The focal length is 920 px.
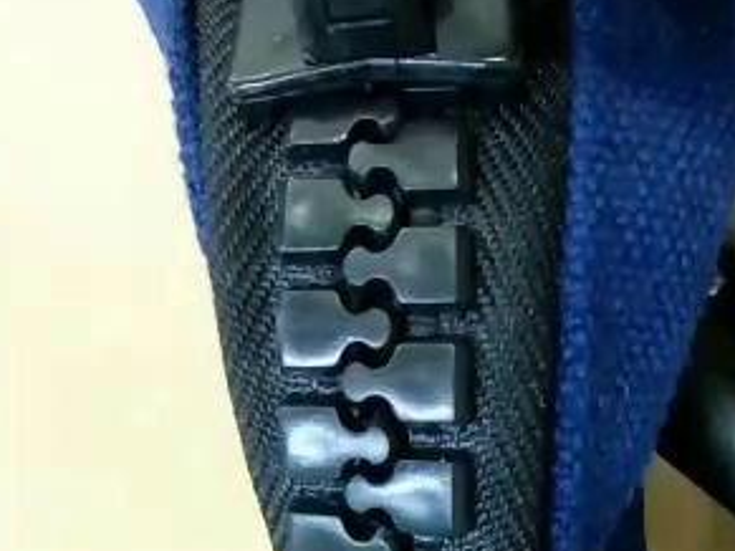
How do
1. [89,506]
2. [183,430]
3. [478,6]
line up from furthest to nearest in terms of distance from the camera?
1. [89,506]
2. [183,430]
3. [478,6]

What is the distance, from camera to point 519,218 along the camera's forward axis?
69mm

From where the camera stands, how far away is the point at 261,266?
0.242 ft

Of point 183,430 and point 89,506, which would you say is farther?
point 89,506

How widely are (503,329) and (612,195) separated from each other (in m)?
0.014

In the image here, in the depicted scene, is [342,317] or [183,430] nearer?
[342,317]

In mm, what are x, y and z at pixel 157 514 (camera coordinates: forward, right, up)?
(236, -56, -62)

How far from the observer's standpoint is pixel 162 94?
7.66 inches

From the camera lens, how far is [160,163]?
201mm

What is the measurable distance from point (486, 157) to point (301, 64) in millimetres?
16

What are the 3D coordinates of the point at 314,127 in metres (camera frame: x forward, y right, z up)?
(0.071, -0.004, 0.012)

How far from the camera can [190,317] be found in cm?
20.9

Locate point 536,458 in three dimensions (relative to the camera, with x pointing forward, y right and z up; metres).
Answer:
(0.069, 0.013, -0.014)

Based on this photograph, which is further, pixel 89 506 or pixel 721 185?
pixel 89 506

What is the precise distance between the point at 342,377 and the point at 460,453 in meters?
0.011

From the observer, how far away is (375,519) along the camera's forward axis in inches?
2.75

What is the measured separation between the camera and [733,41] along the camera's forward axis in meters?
0.074

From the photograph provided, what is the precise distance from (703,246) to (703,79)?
0.014m

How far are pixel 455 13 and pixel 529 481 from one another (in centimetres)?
3.6

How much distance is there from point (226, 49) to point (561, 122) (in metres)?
0.028

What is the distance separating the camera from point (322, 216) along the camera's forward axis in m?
0.071

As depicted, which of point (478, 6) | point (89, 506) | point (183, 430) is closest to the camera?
point (478, 6)

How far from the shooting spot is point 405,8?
0.220 ft
